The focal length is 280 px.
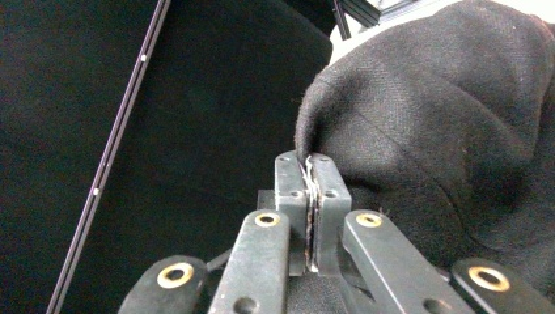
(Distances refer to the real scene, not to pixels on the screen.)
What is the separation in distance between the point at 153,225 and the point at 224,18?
901 mm

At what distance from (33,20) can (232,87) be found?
679mm

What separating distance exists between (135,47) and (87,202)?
58.4cm

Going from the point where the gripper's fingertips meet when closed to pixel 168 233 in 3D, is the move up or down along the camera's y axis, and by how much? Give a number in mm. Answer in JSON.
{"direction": "down", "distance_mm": 310}

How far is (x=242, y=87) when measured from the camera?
1256mm

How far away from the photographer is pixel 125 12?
3.269ft

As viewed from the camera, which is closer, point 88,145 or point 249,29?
point 88,145

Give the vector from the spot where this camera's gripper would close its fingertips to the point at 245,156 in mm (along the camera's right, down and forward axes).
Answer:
(-151, -15, 1196)

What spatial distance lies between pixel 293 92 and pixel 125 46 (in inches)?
28.94

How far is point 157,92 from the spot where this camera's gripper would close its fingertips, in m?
1.115

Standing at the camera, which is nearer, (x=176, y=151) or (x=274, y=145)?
(x=176, y=151)

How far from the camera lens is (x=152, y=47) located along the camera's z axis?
1046 millimetres

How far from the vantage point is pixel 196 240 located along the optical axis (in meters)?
1.253

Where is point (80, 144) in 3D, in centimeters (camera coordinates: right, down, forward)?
(-68.5, -4.6, 98.6)

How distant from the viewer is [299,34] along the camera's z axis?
4.450 feet

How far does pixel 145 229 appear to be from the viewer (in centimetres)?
114.1

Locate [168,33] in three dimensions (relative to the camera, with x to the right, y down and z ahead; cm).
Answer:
(-41.4, -47.6, 108.1)

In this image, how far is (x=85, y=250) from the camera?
1.045 m

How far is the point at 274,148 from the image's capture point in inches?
54.04

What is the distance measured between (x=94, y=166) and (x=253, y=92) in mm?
693

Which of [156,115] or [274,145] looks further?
[274,145]

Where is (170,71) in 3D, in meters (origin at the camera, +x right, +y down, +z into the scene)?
(-0.412, -0.338, 1.105)

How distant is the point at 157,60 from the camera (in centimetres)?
107.6

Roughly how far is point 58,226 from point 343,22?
153.1 cm
